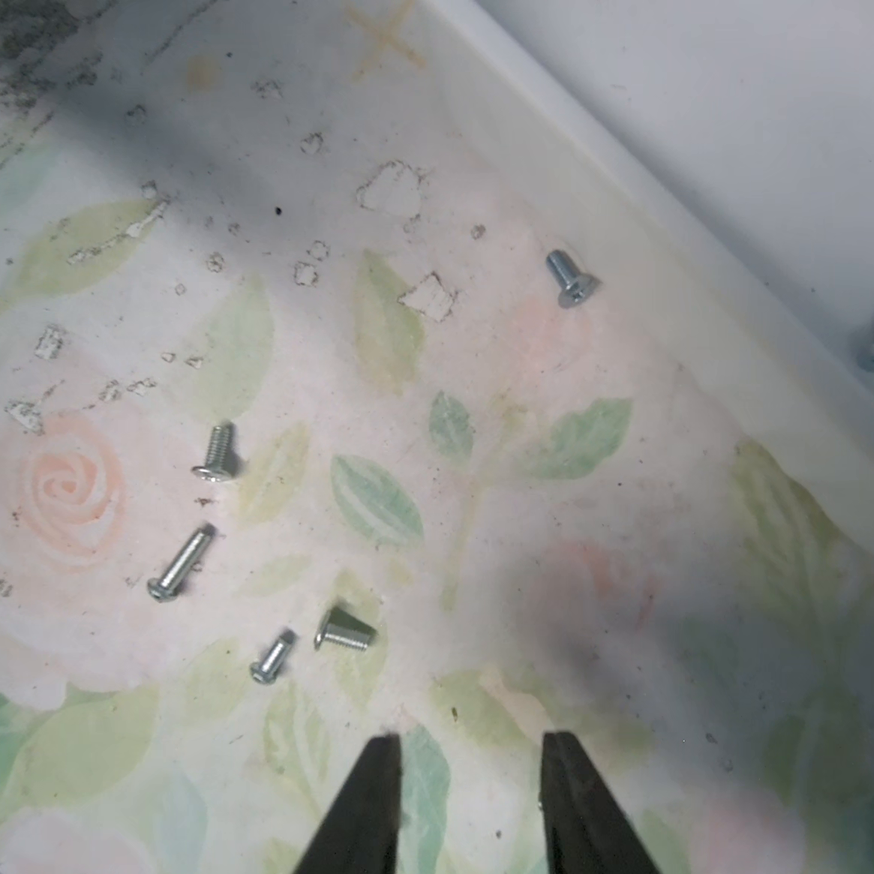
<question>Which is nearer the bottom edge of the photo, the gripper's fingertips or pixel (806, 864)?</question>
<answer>pixel (806, 864)</answer>
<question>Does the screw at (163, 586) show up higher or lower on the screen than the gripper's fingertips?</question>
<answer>higher</answer>
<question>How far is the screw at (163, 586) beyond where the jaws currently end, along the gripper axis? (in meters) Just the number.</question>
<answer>0.066</answer>
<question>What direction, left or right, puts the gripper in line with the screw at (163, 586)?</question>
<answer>left</answer>
